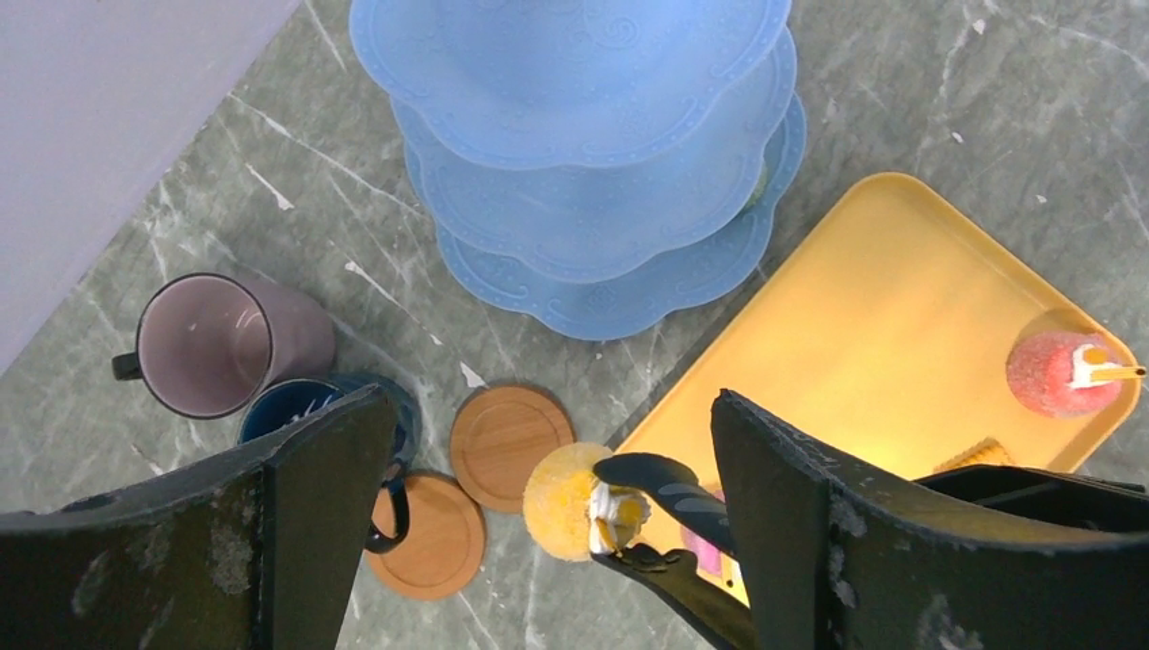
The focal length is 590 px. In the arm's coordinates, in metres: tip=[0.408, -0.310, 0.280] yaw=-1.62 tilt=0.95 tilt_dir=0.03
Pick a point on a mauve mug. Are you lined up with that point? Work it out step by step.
Mauve mug: at (233, 335)
Where the gripper would land, going straight down: (602, 377)
Error right in the picture: about -0.264 m
Error up in the picture: about 0.026 m
Picture right, in the arm's axes = (cos(yaw), sin(yaw)) = (cos(-1.62), sin(-1.62)) = (-0.049, -0.999)
Picture up, in the arm's axes = (-sin(yaw), cos(yaw)) = (0.999, -0.049)
Move = error right * picture right + error up * picture up = -0.264 * (-0.049, -0.999) + 0.026 * (0.999, -0.049) = (0.039, 0.262) m
Target = tip + move = (0.408, -0.310) + (0.039, 0.262) = (0.447, -0.048) m
Length of the move = sqrt(0.039^2 + 0.262^2) = 0.265 m
Lined up (within 0.02 m)? 0.265 >= 0.02, so no
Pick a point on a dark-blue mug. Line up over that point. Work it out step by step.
Dark-blue mug: at (293, 398)
Where the gripper would land, going straight down: (602, 377)
Error right in the picture: about -0.186 m
Error up in the picture: about -0.015 m
Picture right, in the arm's axes = (cos(yaw), sin(yaw)) = (cos(-1.62), sin(-1.62)) = (-0.049, -0.999)
Picture up, in the arm's axes = (-sin(yaw), cos(yaw)) = (0.999, -0.049)
Move = error right * picture right + error up * picture up = -0.186 * (-0.049, -0.999) + (-0.015) * (0.999, -0.049) = (-0.006, 0.187) m
Target = tip + move = (0.408, -0.310) + (-0.006, 0.187) = (0.402, -0.123) m
Length of the move = sqrt((-0.006)^2 + 0.187^2) = 0.187 m
Lined up already (within 0.02 m)? 0.187 >= 0.02, so no
